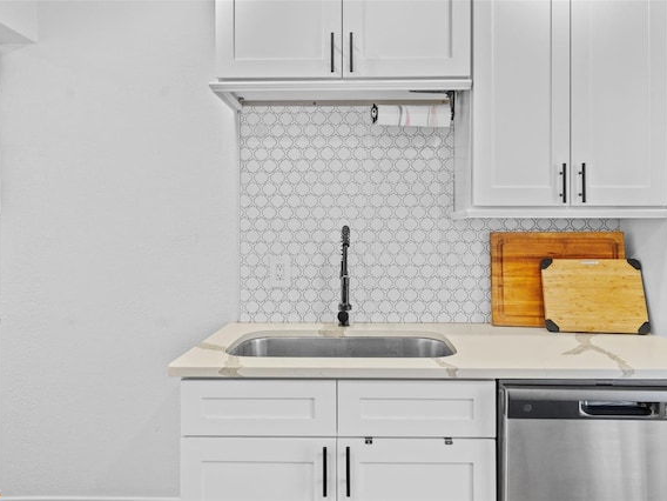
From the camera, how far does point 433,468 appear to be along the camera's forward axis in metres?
1.72

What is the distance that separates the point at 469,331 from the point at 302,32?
128 centimetres

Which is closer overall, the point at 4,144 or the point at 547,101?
the point at 547,101

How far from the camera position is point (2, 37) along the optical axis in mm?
2393

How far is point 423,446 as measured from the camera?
172 centimetres

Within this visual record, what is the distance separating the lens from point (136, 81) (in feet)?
8.07

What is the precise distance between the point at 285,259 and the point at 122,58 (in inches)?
42.8

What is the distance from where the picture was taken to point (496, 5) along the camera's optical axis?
6.63 feet

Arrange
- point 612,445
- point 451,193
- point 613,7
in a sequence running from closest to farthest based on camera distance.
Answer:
point 612,445
point 613,7
point 451,193

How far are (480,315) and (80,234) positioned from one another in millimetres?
1728

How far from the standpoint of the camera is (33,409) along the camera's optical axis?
98.7 inches

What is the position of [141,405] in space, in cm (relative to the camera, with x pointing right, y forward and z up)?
(-81, 248, -65)

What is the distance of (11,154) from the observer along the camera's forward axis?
2.49 m

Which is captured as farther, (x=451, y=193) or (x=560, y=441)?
(x=451, y=193)

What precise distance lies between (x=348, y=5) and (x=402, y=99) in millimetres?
443

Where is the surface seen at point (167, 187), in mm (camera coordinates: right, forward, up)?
(-699, 2462, 265)

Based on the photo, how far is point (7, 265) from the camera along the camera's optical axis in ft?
8.21

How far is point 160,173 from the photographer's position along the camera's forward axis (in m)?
2.46

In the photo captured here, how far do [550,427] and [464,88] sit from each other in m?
1.17

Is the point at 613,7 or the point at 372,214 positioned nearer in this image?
the point at 613,7

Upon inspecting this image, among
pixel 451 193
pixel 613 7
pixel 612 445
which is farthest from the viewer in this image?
pixel 451 193

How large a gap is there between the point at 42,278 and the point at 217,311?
75cm

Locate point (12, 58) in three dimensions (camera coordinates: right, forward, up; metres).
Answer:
(-1.35, 2.47, 0.81)
